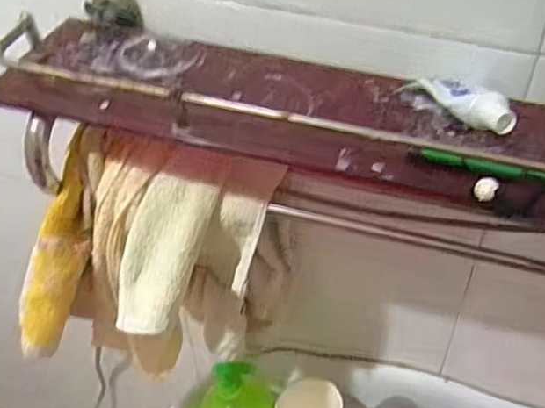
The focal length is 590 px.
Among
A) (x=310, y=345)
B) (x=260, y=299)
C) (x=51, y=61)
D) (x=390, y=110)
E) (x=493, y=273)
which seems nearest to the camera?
(x=390, y=110)

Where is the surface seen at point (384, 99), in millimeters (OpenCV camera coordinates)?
(81, -75, 418)

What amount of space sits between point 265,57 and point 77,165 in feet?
0.533

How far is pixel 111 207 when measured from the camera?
1.567 ft

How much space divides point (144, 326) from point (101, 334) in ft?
0.424

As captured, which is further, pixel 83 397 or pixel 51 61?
pixel 83 397

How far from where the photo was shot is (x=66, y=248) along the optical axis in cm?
47.8

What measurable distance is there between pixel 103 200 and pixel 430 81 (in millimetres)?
264

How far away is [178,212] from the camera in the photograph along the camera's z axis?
18.32 inches

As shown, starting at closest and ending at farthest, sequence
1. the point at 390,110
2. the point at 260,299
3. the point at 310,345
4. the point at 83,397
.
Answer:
the point at 390,110
the point at 260,299
the point at 310,345
the point at 83,397

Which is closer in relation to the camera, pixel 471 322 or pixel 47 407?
pixel 471 322

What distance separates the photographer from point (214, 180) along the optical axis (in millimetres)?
465

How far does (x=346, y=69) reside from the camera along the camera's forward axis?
44.9cm

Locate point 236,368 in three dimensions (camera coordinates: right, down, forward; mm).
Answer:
(-36, 172, 631)

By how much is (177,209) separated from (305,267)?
0.235m

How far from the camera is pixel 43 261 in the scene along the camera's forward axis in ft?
1.563

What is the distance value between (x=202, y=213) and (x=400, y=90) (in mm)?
173

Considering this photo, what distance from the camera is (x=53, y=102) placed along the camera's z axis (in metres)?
0.432

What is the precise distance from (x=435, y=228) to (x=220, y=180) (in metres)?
0.179

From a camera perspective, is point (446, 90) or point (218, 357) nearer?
point (446, 90)

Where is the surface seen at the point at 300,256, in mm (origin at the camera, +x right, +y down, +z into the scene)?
(32, 58, 656)

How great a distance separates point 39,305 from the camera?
0.488m

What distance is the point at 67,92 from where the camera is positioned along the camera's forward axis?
43.1 cm
